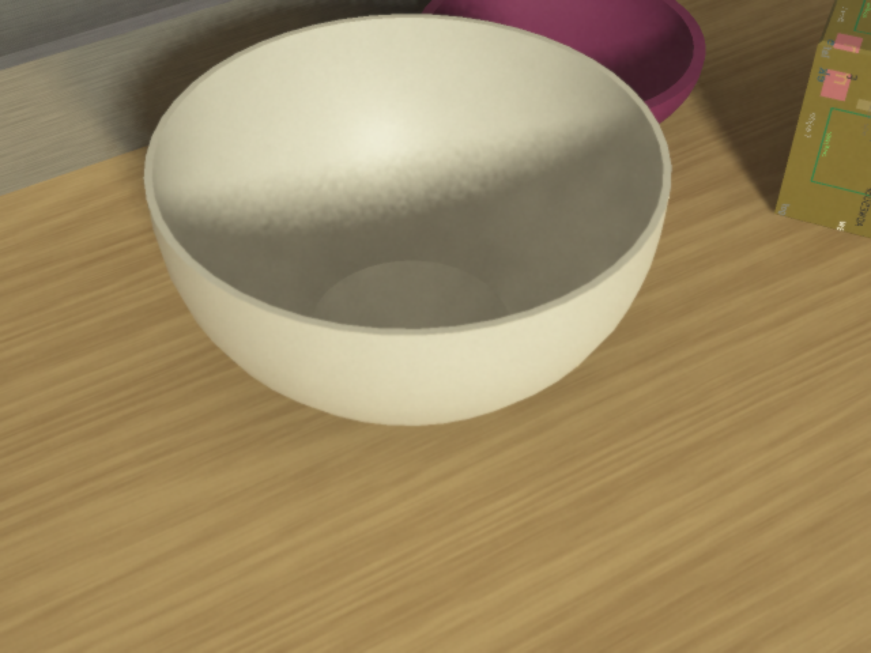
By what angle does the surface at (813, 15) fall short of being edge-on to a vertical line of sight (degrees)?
90°

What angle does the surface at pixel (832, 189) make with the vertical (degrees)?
0°

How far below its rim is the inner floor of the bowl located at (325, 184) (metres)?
0.054 m

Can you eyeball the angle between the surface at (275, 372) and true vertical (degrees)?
14°

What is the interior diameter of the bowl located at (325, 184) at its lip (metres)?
0.109 m

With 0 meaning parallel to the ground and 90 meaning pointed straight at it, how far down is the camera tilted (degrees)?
45°

